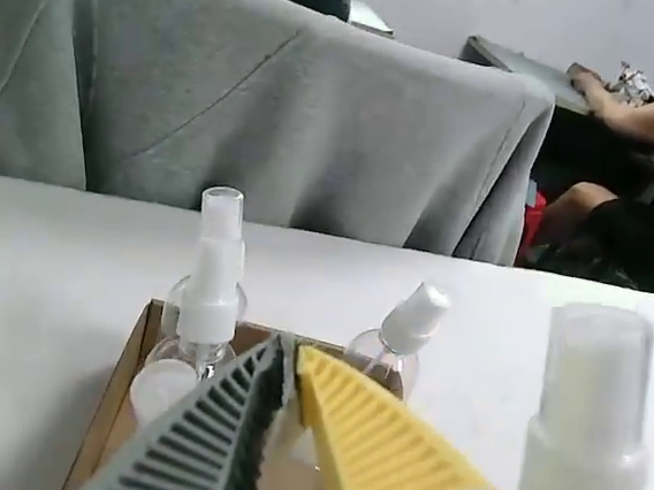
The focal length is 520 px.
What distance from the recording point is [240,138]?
0.46 meters

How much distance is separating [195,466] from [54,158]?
41.5cm

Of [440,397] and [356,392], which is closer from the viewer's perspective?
[356,392]

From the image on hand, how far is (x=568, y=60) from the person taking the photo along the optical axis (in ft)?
7.20

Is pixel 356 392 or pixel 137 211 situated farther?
pixel 137 211

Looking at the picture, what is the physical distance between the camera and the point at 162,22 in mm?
385

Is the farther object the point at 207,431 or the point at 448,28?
the point at 448,28

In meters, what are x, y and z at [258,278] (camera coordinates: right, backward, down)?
(-0.055, -0.414, 0.027)

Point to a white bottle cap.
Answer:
(162, 385)

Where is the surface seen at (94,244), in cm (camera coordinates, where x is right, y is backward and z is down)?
(-17.2, -38.5, 0.0)

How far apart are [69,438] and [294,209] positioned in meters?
0.29

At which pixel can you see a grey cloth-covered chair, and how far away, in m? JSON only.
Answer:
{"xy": [302, 119], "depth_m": 0.452}

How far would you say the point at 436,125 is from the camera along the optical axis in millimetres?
468

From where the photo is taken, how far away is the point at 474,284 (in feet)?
1.61

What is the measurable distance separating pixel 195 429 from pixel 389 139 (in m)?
0.41

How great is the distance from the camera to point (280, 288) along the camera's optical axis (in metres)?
0.41

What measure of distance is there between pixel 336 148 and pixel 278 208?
0.08m

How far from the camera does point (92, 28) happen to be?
39.2 centimetres

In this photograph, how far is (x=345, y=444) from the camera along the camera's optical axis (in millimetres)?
96
